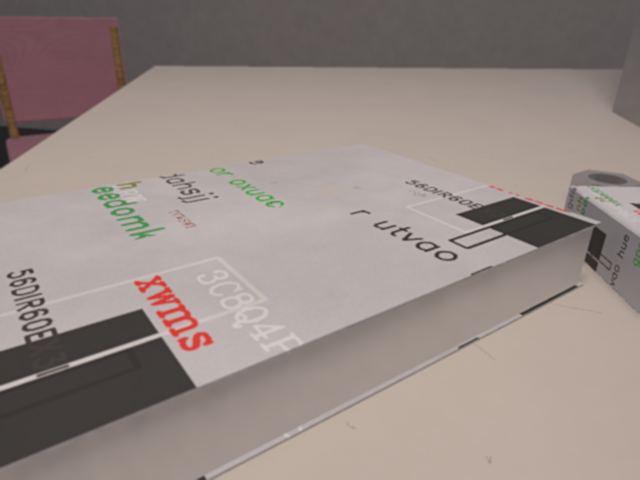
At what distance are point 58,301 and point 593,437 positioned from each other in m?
0.149

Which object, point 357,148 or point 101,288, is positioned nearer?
point 101,288

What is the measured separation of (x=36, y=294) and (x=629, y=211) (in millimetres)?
225

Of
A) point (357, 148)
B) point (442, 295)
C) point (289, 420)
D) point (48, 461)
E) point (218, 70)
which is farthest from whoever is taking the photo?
point (218, 70)

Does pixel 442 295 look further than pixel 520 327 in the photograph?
No

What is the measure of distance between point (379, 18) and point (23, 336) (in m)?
3.222

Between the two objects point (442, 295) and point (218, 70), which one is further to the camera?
point (218, 70)

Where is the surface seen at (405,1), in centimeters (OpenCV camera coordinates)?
(50.7, -141.4, 293.6)

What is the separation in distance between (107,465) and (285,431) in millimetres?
45

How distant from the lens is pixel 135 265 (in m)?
0.155

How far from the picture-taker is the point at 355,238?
17.7 centimetres

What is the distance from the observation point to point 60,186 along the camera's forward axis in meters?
0.307

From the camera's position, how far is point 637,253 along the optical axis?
19.0cm

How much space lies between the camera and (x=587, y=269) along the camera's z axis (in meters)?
0.222

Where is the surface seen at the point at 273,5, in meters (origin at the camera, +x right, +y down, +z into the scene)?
(-0.292, -1.473, 3.112)

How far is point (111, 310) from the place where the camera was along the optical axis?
0.132m

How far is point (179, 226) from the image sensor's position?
7.20 inches

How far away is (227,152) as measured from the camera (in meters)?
0.387

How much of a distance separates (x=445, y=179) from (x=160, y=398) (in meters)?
0.179

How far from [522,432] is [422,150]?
30.1cm

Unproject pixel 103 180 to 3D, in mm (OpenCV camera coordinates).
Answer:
(-139, -38, 319)

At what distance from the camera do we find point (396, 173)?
24.9 centimetres

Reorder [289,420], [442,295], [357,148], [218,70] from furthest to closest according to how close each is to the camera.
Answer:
[218,70]
[357,148]
[442,295]
[289,420]
